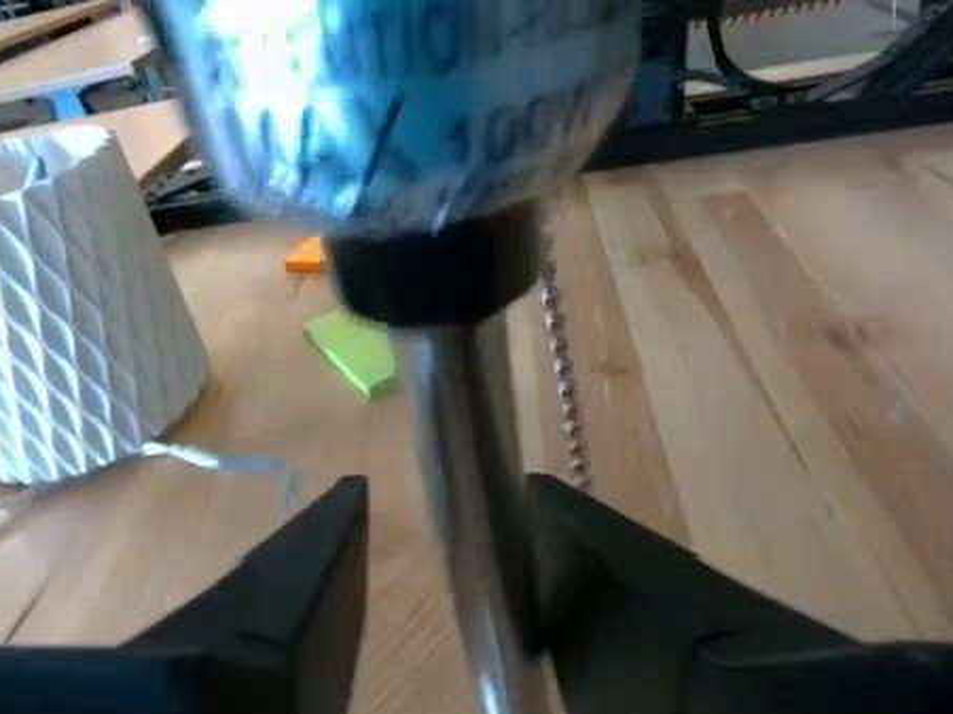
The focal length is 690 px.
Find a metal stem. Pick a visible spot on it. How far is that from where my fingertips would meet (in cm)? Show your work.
Where the fingertips would meet: at (455, 506), depth: about 11.0 cm
Metal stem: at (456, 357), depth: about 6.8 cm
Forward = object depth - fingertip depth = 6.8 - 11.0 = -4.2 cm
Right of the fingertips: about -0.4 cm
Down from the fingertips: about -2.2 cm
Distance = sqrt(forward^2 + right^2 + down^2) = sqrt((-4.2)^2 + (-0.4)^2 + (-2.2)^2) = 4.8 cm
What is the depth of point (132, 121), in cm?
98.6
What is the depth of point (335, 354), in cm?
33.1
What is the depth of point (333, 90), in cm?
5.0
